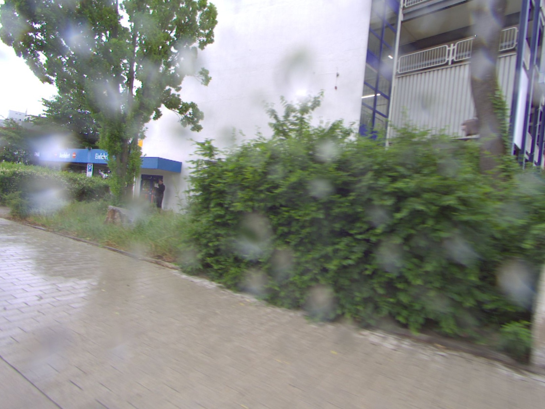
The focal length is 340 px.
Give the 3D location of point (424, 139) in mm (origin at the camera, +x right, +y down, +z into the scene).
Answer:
(1973, -811, 4253)

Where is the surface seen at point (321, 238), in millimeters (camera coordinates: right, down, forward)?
(691, 459, 4649)

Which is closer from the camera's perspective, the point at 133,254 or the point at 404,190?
the point at 404,190

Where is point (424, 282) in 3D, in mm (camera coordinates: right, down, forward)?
(1837, 898, 3913)

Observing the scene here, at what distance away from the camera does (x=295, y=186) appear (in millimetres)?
4773

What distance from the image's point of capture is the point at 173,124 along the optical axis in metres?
19.6

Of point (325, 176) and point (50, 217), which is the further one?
point (50, 217)

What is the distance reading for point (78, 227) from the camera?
29.4ft

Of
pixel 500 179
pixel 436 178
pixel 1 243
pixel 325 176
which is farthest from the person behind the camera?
pixel 1 243

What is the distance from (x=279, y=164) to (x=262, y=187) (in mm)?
424

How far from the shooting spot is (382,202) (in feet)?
13.2

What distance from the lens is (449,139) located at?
4316 mm

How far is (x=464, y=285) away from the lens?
12.7 ft

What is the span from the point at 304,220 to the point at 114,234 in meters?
5.17

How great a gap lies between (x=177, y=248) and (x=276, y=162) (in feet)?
8.91

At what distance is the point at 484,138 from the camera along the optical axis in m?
3.74

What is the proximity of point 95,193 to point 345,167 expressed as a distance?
51.0 feet

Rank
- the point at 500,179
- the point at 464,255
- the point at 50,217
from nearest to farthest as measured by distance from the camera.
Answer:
the point at 464,255 < the point at 500,179 < the point at 50,217

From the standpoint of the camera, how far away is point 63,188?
1565 centimetres

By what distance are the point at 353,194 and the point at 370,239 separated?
597 mm

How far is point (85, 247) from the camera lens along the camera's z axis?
775 cm

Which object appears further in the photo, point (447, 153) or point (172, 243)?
point (172, 243)

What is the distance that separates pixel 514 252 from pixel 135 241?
7.11 metres
